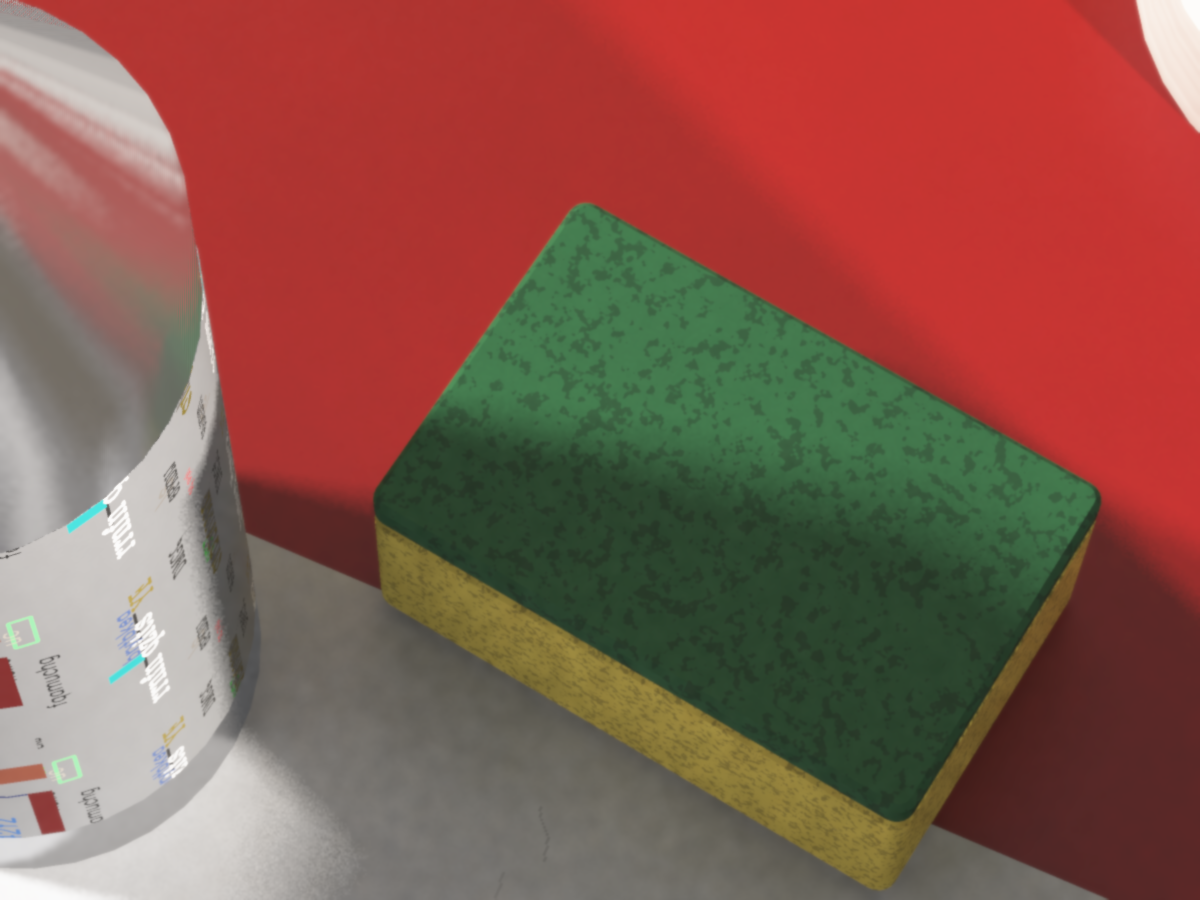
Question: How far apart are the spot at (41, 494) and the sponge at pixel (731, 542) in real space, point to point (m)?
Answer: 0.13 m

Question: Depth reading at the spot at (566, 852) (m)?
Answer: 0.61 m

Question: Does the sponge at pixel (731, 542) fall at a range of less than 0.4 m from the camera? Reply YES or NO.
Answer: NO

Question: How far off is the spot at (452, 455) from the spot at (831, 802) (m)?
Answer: 0.07 m

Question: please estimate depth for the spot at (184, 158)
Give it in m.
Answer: 0.66 m

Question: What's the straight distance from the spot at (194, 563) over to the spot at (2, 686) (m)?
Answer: 0.03 m

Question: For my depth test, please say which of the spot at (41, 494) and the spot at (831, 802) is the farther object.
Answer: the spot at (831, 802)

